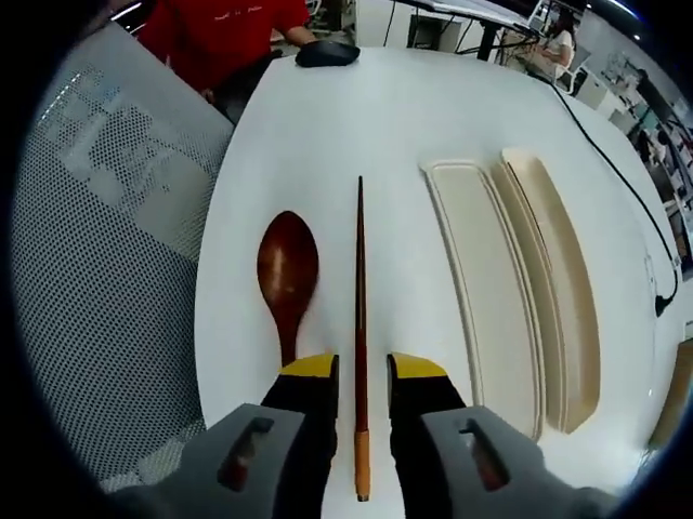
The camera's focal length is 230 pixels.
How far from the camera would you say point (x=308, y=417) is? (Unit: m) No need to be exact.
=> 0.06m
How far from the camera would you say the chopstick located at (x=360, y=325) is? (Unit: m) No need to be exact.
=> 0.13m
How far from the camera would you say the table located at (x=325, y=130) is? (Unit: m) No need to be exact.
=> 0.19m
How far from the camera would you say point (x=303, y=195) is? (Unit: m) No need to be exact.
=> 0.17m
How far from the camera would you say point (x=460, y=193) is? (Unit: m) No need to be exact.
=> 0.16m
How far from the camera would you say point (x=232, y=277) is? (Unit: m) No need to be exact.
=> 0.14m
